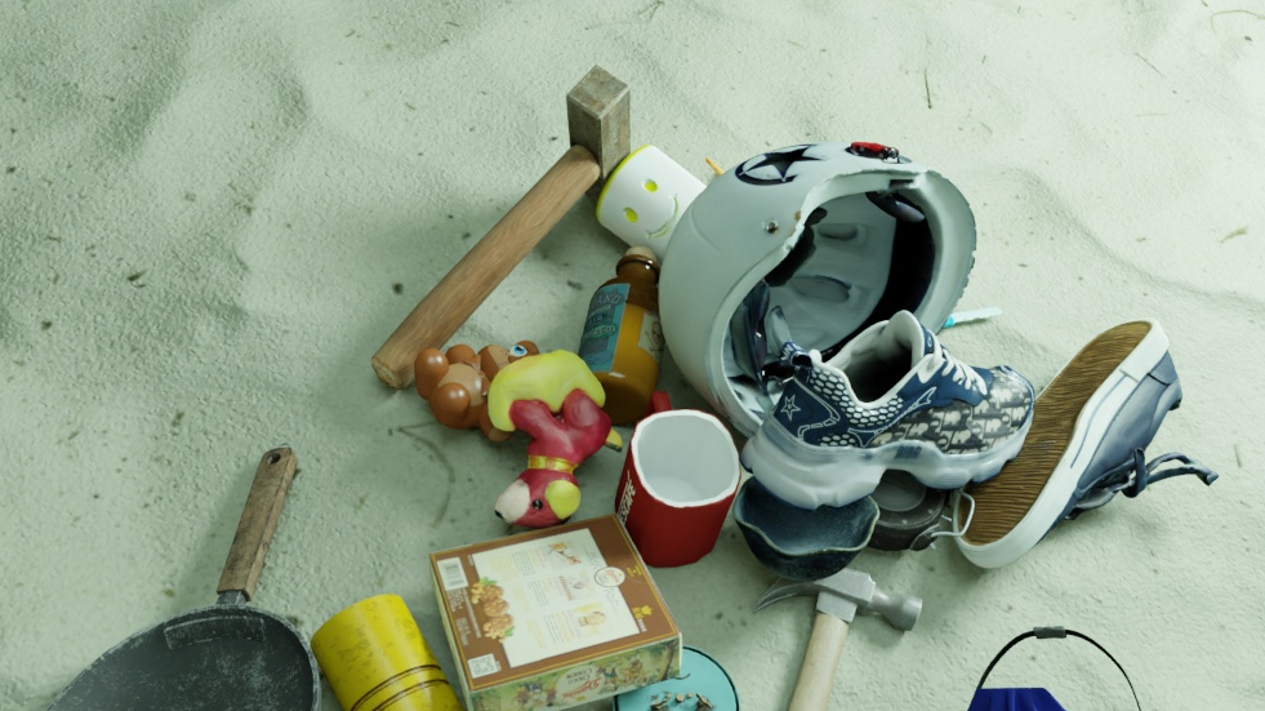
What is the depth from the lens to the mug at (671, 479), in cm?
89.9
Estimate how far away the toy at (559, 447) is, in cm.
89.8
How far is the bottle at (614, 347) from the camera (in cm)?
98.0
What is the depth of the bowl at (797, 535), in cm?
89.1
